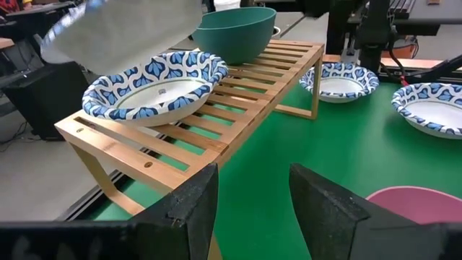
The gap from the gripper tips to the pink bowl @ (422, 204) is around 284 mm.
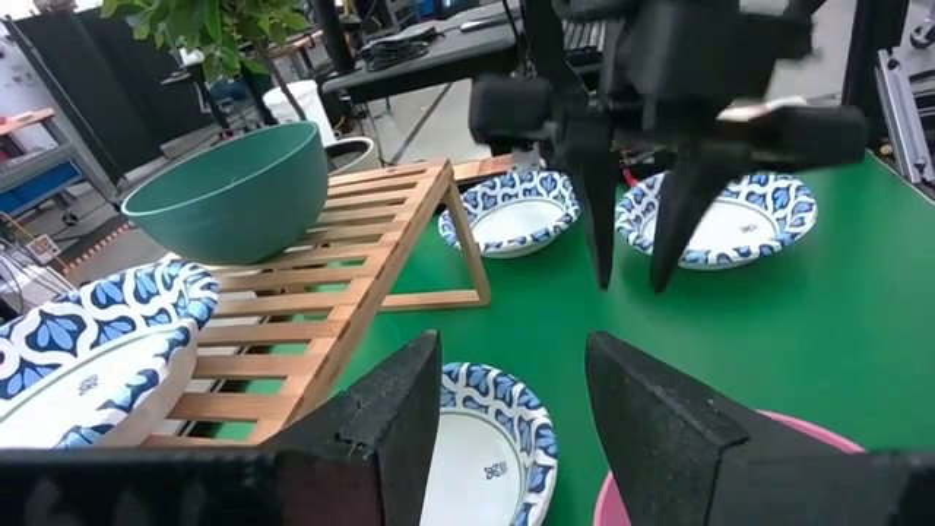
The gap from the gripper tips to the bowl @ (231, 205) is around 270 mm.
